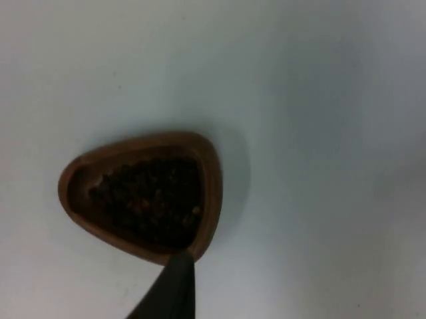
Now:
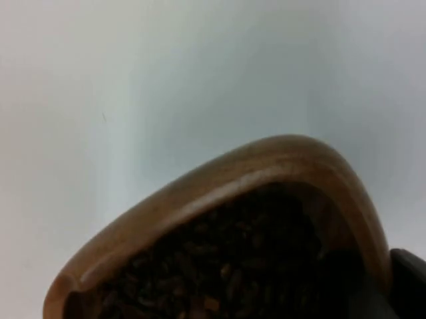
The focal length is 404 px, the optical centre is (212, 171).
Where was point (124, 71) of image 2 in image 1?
out of view
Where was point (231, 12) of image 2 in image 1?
out of view
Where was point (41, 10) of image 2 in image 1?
out of view
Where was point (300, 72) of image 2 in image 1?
out of view
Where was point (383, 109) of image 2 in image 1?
out of view
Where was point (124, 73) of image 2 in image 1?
out of view
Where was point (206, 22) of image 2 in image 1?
out of view
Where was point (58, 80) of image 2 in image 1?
out of view
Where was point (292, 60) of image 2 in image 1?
out of view
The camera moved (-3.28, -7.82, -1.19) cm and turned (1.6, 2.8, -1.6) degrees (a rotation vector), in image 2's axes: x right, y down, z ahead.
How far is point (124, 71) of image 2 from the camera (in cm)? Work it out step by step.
Match in image 1: out of view, so can't triangulate
Depth by eye: about 27.7 cm
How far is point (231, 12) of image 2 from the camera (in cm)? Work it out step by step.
Match in image 1: out of view, so can't triangulate
Depth by eye: about 27.5 cm
